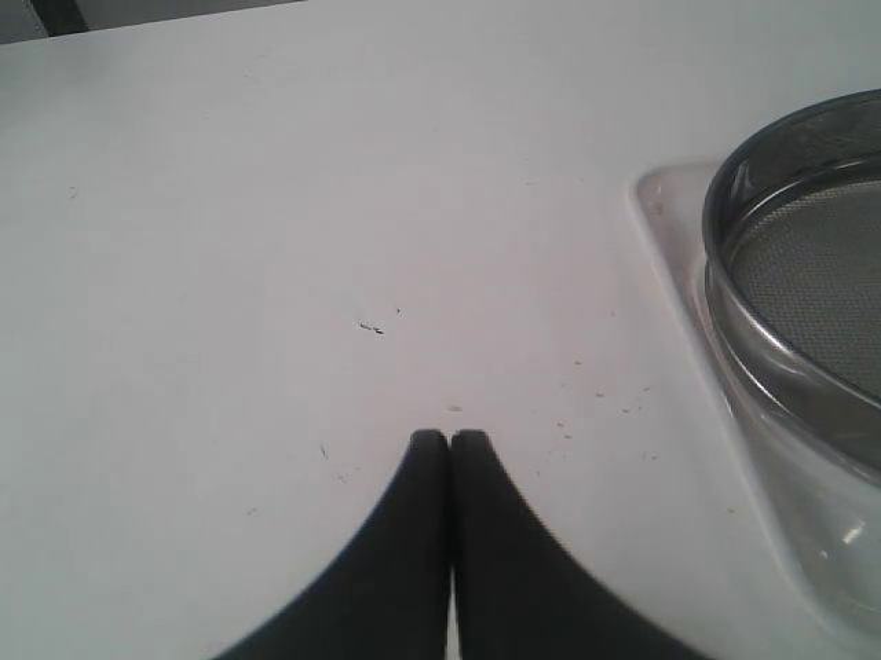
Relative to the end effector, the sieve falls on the right.
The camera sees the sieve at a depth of 13.2 in.
